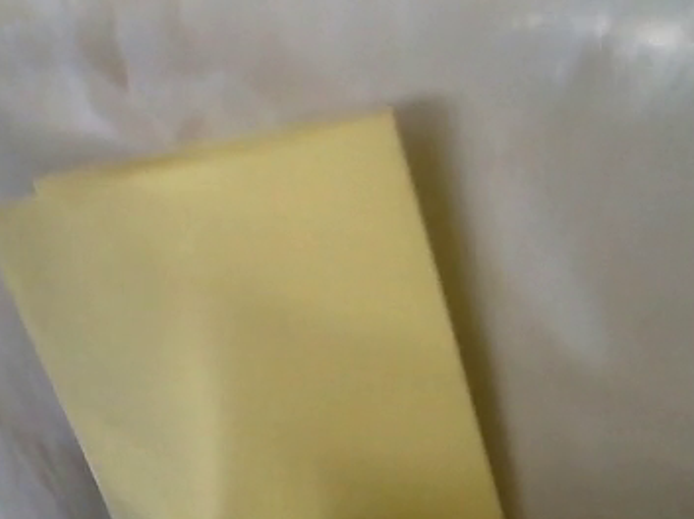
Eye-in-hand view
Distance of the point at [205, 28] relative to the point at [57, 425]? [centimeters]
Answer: Looks like 11.5 centimeters.
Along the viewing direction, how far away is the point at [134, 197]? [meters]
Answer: It's 0.103 meters away.
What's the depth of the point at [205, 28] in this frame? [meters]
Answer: Depth: 0.084 meters.
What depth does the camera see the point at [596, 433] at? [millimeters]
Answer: It's roughly 60 millimeters from the lens.
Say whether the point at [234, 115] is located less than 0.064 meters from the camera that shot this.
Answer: No
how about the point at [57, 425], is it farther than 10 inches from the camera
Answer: No
